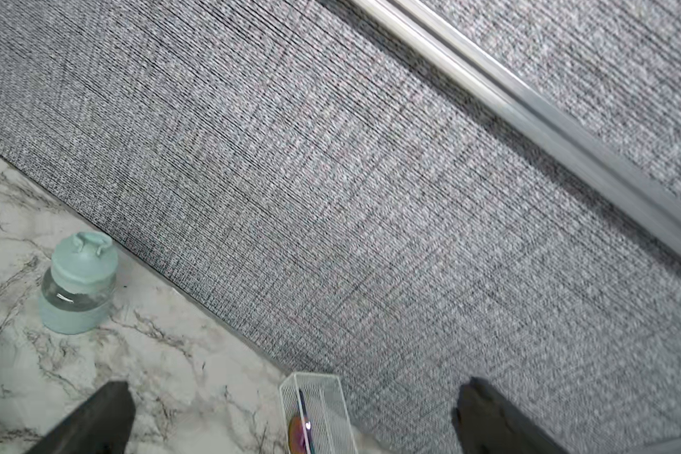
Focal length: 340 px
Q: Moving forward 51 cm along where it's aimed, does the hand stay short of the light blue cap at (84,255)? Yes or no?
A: No
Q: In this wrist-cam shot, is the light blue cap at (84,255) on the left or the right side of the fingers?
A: Left
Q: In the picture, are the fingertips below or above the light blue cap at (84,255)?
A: Below
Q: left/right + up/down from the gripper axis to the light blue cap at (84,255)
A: Left by 24.2 cm and down by 13.2 cm
